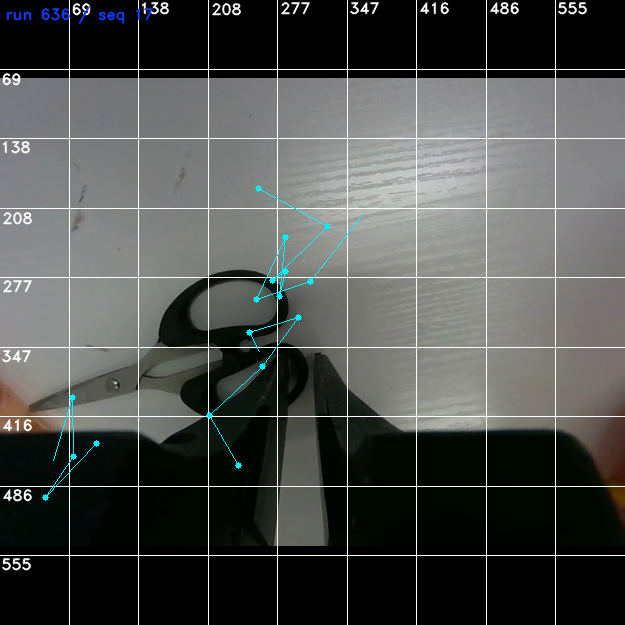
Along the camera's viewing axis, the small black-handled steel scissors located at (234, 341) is 148 millimeters out.
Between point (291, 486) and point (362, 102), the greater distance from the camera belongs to point (291, 486).
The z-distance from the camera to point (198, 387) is 152 millimeters.
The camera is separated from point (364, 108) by 135 millimeters.
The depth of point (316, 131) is 137 millimeters.
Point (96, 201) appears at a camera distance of 144 millimeters.
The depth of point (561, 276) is 140 millimeters.
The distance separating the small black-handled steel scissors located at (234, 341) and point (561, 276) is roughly 123 millimeters.
